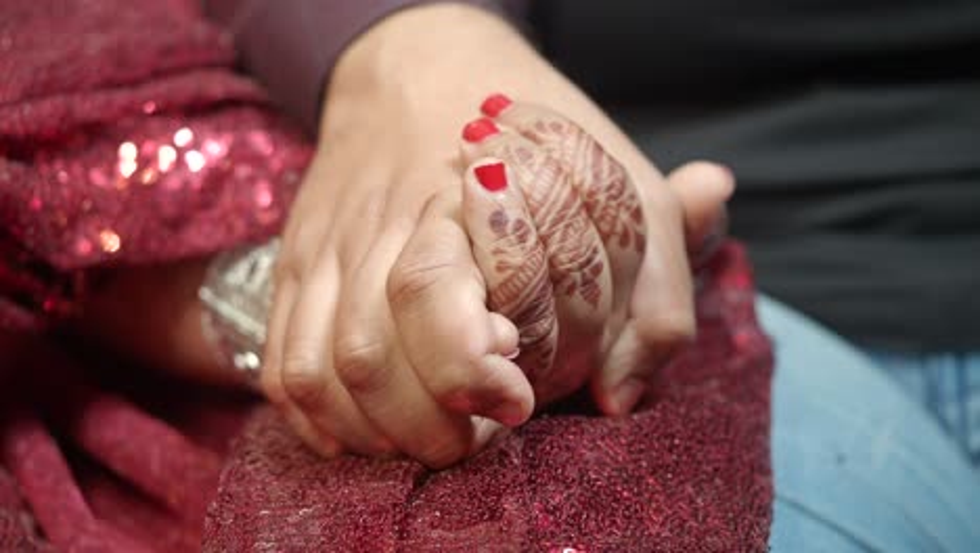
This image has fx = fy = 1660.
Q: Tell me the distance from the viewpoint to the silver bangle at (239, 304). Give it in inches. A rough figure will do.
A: 25 in
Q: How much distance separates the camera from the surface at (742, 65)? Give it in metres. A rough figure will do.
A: 0.77 m
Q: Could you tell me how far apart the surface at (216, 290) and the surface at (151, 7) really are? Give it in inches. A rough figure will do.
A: 5 in
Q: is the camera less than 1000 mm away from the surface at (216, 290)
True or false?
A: true
